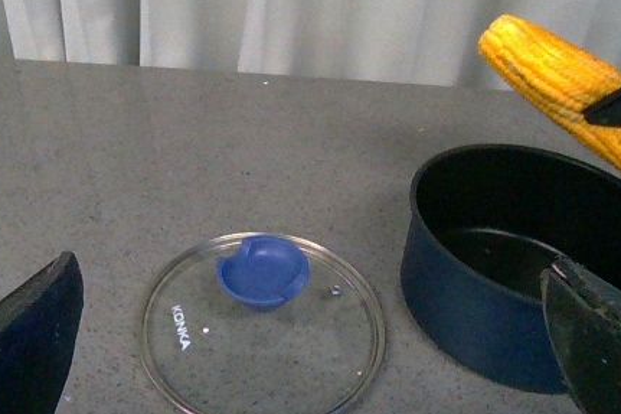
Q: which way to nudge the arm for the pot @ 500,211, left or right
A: Right.
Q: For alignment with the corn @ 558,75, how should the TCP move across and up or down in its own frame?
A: Right: 185mm and down: 68mm.
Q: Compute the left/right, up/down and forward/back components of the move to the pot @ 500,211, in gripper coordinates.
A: Right: 194mm, down: 205mm and forward: 305mm.
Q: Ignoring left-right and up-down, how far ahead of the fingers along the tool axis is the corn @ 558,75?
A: 262mm.
